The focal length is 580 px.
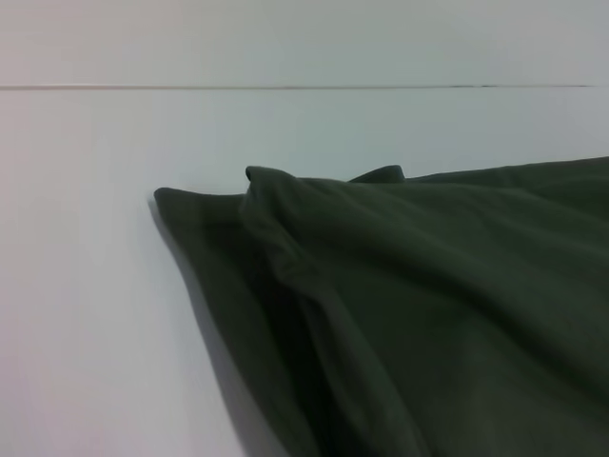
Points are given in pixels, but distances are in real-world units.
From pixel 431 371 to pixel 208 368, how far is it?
10.1 centimetres

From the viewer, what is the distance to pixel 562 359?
28.5cm

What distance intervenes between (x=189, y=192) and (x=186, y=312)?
0.067 metres

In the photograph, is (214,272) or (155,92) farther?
(155,92)

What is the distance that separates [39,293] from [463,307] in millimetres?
194

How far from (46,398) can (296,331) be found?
0.101 metres

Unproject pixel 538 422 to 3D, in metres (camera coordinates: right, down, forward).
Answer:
(0.109, 0.087, 0.267)

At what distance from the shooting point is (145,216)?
27.9 centimetres

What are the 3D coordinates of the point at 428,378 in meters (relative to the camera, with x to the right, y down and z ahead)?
(0.059, 0.066, 0.263)

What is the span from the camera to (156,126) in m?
0.324

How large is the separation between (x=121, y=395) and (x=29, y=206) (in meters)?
0.102

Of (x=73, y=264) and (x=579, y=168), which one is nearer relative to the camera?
(x=73, y=264)

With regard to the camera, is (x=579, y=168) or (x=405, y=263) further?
(x=579, y=168)

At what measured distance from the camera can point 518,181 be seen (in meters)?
0.379

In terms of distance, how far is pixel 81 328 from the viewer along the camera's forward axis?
0.232 m

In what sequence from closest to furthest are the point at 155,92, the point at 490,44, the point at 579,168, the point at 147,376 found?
the point at 147,376 < the point at 155,92 < the point at 579,168 < the point at 490,44

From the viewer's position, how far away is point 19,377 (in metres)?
0.213

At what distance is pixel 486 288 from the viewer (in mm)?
288

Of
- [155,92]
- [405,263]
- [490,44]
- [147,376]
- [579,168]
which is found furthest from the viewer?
[490,44]

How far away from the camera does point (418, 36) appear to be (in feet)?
1.598

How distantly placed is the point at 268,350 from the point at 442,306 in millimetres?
94

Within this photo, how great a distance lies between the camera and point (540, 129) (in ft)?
1.441

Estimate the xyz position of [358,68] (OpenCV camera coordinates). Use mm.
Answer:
(44, -121, 427)
